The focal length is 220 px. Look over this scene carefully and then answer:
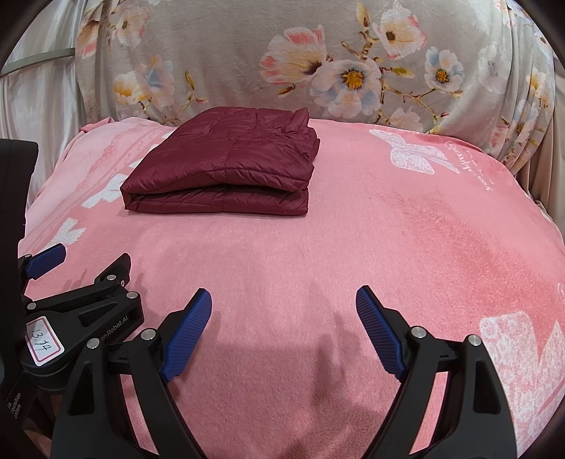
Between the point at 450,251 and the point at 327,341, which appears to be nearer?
the point at 327,341

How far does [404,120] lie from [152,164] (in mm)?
690

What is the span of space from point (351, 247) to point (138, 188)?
25.7 centimetres

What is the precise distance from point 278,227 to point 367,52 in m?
0.555

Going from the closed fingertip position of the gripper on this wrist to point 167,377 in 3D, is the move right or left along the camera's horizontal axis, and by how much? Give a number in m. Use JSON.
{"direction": "left", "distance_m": 0.040}

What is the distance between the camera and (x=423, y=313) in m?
0.141

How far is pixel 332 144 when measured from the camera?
420 mm

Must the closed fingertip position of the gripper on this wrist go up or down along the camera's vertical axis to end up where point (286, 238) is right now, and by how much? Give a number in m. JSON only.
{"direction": "up", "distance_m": 0.027}

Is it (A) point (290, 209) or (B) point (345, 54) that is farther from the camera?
(B) point (345, 54)

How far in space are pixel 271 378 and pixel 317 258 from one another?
11.3cm

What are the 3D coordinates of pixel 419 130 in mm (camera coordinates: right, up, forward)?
(452, 322, 557)

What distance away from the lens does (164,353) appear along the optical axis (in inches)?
2.37

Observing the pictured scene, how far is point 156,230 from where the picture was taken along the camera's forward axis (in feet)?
0.721

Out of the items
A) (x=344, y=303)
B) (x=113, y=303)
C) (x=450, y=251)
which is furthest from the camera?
(x=450, y=251)

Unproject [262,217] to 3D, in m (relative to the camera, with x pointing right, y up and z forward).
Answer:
(-0.022, 0.012, 0.241)

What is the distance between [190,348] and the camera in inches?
3.14

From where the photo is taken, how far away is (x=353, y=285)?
169mm

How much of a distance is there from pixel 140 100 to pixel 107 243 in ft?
2.027

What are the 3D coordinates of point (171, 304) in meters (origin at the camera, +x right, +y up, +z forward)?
(-0.089, -0.061, 0.150)

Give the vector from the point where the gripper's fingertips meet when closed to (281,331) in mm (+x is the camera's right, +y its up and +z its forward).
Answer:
(-1, -35, 9)

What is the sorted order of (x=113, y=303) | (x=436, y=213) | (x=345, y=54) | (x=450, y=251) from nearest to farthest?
1. (x=113, y=303)
2. (x=450, y=251)
3. (x=436, y=213)
4. (x=345, y=54)

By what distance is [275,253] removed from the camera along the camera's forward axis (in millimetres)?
198

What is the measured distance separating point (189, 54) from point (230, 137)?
1.445 feet

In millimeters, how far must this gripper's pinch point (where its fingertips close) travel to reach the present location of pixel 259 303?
38

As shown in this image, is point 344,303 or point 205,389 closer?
point 205,389

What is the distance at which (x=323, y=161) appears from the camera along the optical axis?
0.369m

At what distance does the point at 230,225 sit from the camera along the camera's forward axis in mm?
228
